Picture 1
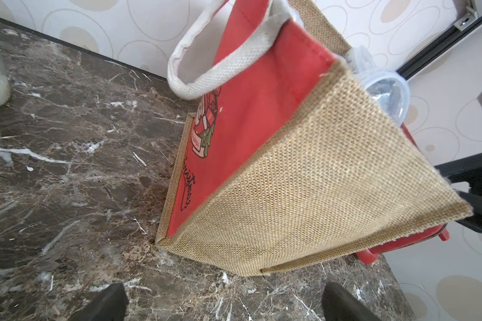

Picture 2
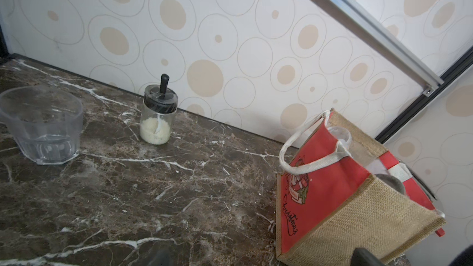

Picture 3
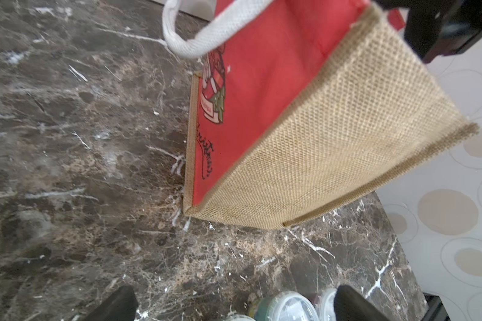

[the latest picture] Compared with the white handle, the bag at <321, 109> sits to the right in the photo.
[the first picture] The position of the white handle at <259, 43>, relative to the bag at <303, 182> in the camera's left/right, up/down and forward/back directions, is 2.7 cm to the left, 8.2 cm up and 0.1 cm forward.
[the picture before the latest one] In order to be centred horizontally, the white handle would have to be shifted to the left.
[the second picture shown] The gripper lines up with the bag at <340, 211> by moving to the right.
